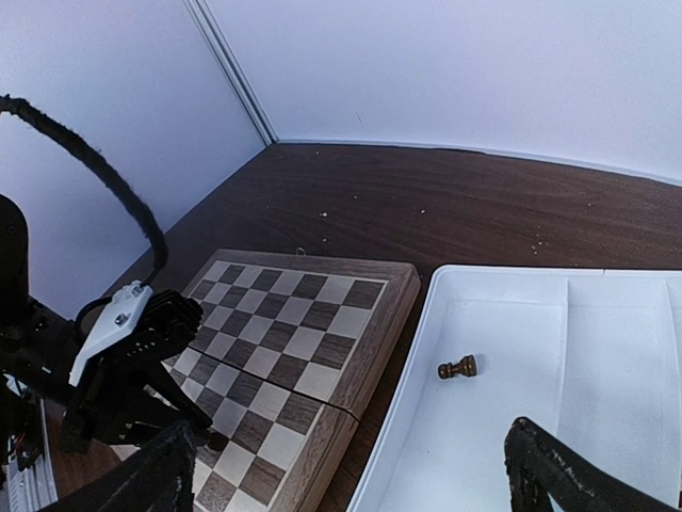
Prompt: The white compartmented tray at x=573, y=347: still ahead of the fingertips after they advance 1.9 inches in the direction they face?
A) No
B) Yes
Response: B

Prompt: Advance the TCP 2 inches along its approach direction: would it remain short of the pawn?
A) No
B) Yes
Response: B

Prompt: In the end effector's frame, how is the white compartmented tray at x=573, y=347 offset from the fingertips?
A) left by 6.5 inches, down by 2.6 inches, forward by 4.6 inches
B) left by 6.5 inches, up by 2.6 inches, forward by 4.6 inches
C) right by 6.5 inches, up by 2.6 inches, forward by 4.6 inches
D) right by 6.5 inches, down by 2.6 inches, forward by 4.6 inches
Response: D

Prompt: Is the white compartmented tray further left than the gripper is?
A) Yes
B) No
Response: B

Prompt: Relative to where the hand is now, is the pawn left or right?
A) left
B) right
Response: B

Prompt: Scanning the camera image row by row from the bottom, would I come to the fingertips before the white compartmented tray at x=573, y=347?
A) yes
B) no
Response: A

